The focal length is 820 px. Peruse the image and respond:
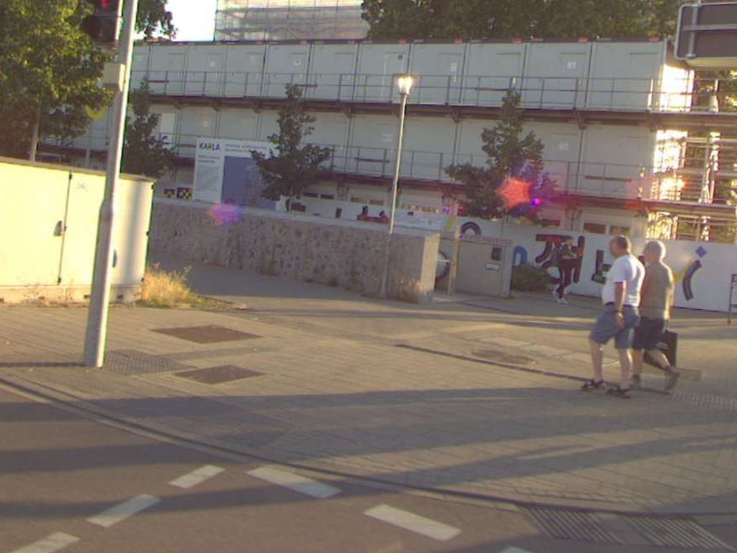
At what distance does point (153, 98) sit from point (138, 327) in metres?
31.0

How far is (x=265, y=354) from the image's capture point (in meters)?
9.51

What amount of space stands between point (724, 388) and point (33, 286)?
9050mm

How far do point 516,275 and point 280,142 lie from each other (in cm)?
1086

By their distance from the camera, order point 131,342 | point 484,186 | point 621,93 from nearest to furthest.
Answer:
point 131,342 < point 484,186 < point 621,93

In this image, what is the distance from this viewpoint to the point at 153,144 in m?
36.2

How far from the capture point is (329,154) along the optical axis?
31850mm

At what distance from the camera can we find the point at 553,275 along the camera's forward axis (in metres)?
28.2

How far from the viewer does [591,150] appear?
2940 centimetres

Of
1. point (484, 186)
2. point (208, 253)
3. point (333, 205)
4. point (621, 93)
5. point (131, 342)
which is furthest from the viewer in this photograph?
point (333, 205)

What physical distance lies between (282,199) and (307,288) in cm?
1577

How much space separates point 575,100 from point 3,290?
23.7 m

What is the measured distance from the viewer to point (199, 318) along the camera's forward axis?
1195 centimetres

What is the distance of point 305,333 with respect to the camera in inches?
461

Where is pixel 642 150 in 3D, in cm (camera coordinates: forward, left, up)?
(2852, -942, 419)

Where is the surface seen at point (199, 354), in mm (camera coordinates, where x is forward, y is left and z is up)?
(8941, 1835, -805)

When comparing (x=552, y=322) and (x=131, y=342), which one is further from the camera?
(x=552, y=322)

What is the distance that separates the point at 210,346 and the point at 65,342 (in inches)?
67.4

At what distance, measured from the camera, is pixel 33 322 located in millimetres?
9547

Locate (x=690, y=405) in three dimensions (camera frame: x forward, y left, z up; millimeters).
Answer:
(9474, -3603, -1379)

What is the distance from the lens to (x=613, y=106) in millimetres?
28762

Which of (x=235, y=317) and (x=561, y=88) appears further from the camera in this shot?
(x=561, y=88)

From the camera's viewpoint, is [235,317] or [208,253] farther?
[208,253]
